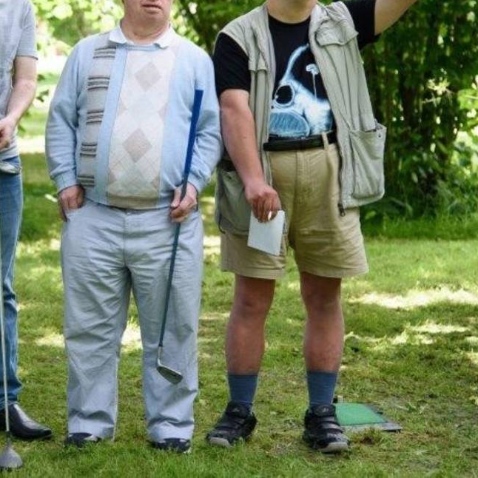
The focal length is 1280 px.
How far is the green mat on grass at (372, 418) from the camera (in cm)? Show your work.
Endpoints: (339, 423), (399, 424)
Real size ≈ 21.3 cm
Size in pixels = √((399 − 339)² + (424 − 423)²) = 60 px
Depth = focal length × real size ÷ size in pixels = 1280 × 21.3 ÷ 60 = 454.4 cm
